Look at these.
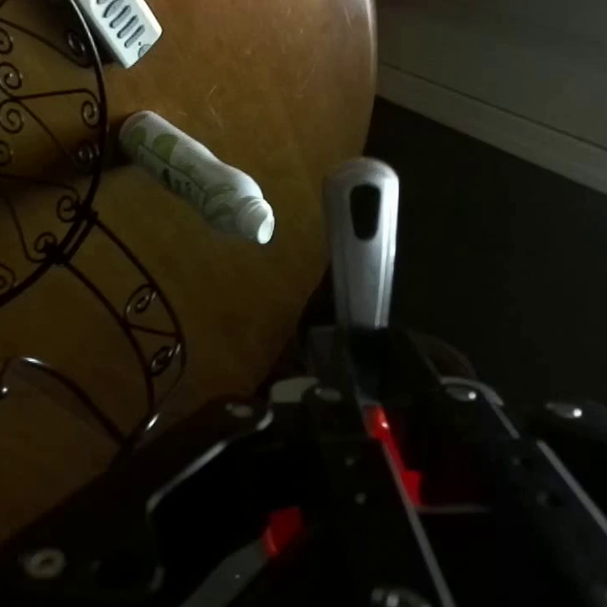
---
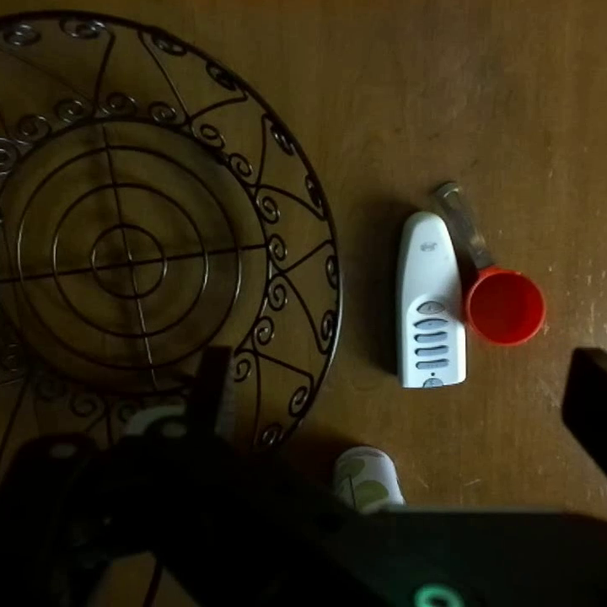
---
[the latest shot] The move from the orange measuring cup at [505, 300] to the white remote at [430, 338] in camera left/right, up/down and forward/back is 2 inches left, 1 inch down and 1 inch forward.
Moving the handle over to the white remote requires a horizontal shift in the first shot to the left.
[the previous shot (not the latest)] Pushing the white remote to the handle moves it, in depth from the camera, closer
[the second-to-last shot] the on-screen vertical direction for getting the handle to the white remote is up
